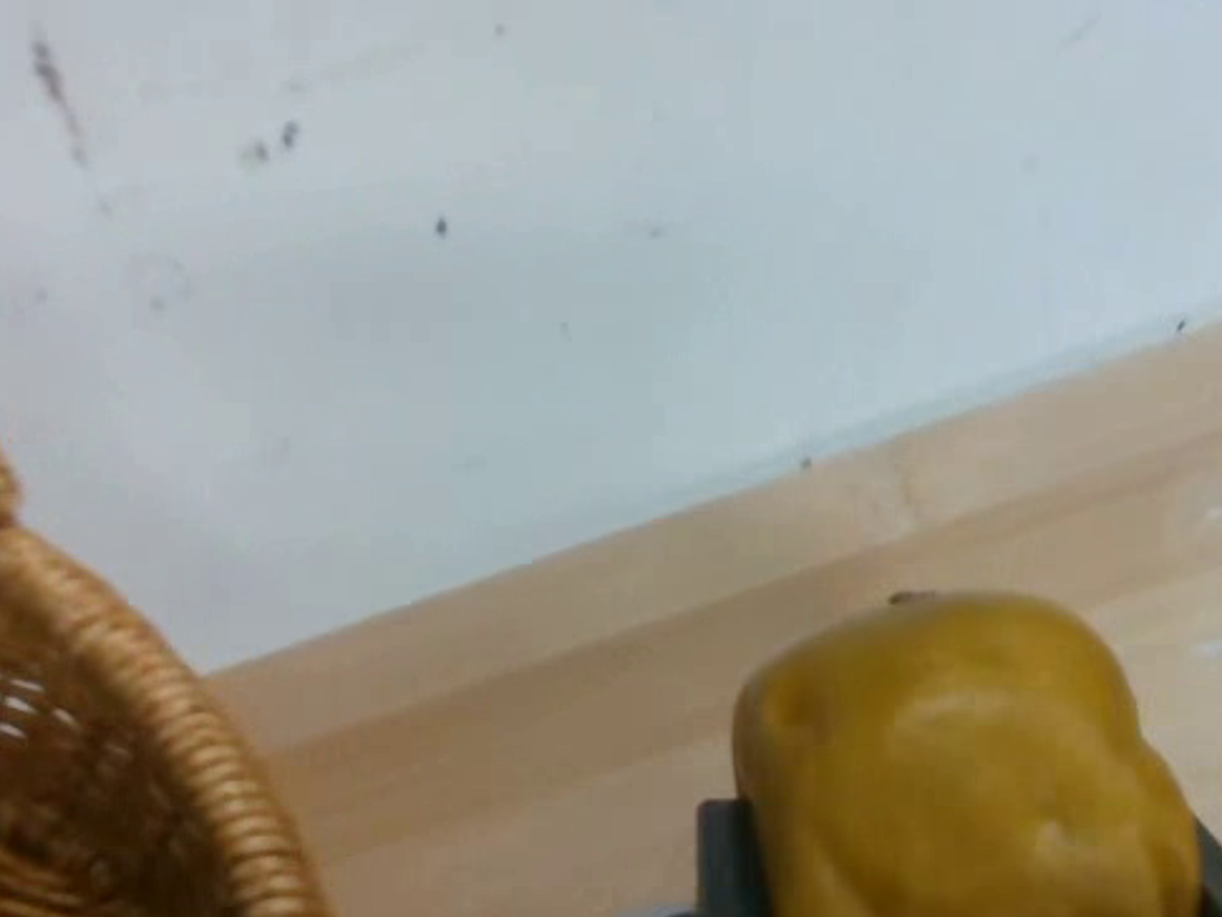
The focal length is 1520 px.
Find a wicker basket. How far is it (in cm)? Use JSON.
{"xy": [86, 832], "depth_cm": 26.5}
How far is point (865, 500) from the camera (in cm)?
28.7
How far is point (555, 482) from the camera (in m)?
0.30
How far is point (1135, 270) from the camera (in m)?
0.30
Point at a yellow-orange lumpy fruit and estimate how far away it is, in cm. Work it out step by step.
Location: (971, 842)
Edges: (762, 852), (1198, 852)
Size in the image = 1198 - 762 = 436 px
Actual size ≈ 4.3 cm
Distance = focal length × actual size / size in the image = 1520 × 4.3 / 436 = 15.0 cm
